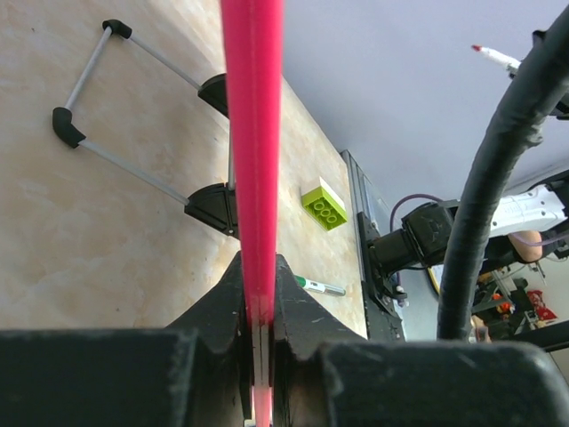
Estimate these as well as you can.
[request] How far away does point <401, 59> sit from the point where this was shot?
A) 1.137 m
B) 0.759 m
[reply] B
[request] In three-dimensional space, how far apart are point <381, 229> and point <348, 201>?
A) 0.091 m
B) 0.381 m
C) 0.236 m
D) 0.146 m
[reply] D
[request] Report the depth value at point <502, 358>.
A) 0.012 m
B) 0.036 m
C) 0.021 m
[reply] B
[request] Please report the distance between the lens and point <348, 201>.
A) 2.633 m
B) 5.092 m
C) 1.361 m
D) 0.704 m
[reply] D
